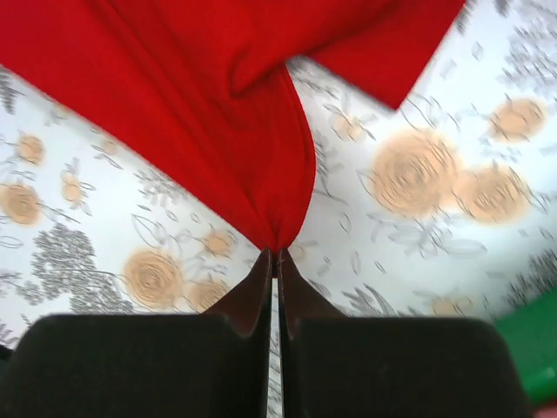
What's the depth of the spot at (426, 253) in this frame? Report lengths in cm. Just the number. 18.8
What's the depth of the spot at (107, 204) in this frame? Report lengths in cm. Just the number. 21.8
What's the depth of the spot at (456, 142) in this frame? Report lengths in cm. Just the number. 17.5
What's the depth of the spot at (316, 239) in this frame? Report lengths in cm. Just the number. 19.8
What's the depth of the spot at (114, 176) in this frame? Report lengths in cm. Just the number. 21.3
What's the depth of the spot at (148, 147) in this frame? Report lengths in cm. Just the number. 19.5
